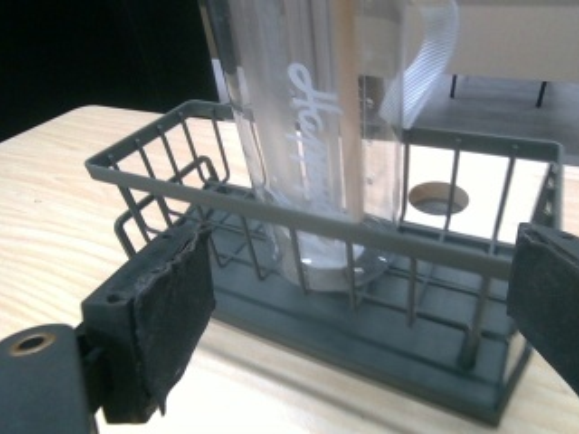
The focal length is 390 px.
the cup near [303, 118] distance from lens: 0.15 m
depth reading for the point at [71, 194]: 0.41 m
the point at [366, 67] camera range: 0.14 m
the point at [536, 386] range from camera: 0.19 m
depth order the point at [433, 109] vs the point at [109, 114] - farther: the point at [433, 109]
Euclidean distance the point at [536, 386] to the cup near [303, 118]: 0.18 m
